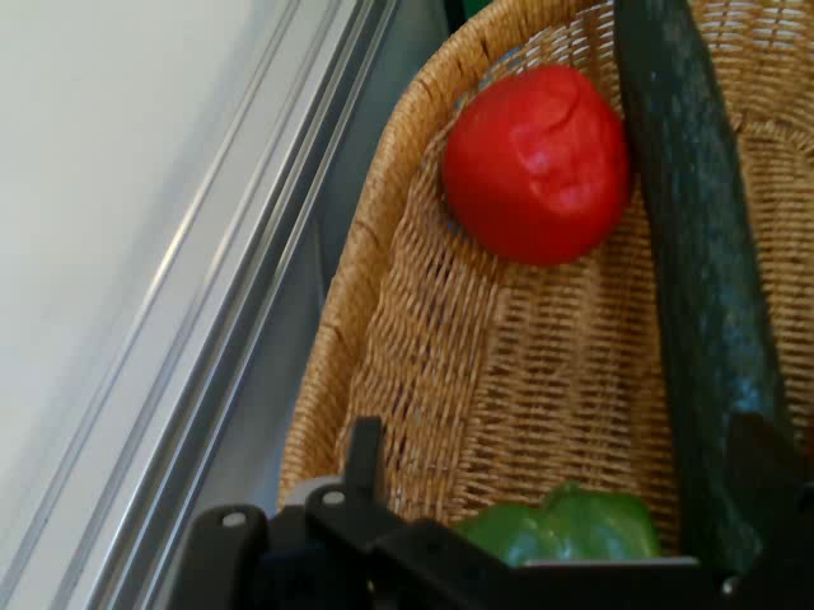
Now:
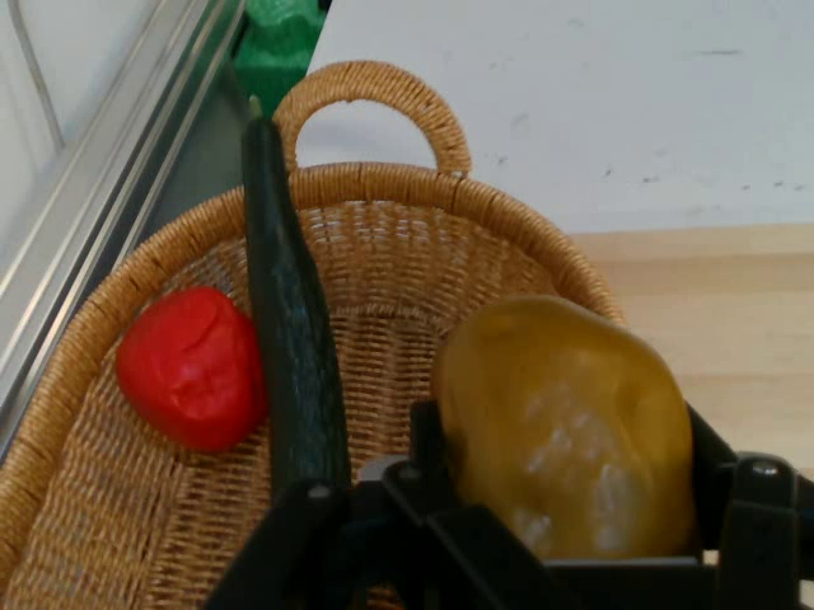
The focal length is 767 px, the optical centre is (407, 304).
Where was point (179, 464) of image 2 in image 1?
[493, 284]
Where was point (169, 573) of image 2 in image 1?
[497, 397]
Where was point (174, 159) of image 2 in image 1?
out of view
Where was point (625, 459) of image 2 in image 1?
out of view
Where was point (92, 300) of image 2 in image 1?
[421, 79]
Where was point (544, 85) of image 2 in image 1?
out of view
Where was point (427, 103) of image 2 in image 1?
out of view
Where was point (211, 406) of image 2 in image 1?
[576, 199]
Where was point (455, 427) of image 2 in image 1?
out of view
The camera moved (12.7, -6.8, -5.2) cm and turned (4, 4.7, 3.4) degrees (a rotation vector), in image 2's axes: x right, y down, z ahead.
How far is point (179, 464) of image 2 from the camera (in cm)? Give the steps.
In image 1: (493, 284)
Lens distortion: small
With the camera's turn undone = (493, 284) rotated by (-4, -4.7, -3.4) degrees = (430, 334)
Shift in x = 430 − 179 = 251 px
Pixels from centre = 430 − 407 = 23 px
Depth = (focal length × move right − pixels from centre × move ahead) / shift = (767 × 12.7 − 23 × (-5.2)) / 251 = (9740.9 − (-119.6)) / 251 = 9860.5 / 251 = 39.3 cm
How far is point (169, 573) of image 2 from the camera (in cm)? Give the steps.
In image 1: (497, 397)
Lens distortion: small
With the camera's turn undone = (497, 397) rotated by (-4, -4.7, -3.4) degrees = (441, 447)
Shift in x = 441 − 169 = 272 px
Pixels from centre = 441 − 407 = 34 px
Depth = (focal length × move right − pixels from centre × move ahead) / shift = (767 × 12.7 − 34 × (-5.2)) / 272 = (9740.9 − (-176.8)) / 272 = 9917.7 / 272 = 36.5 cm
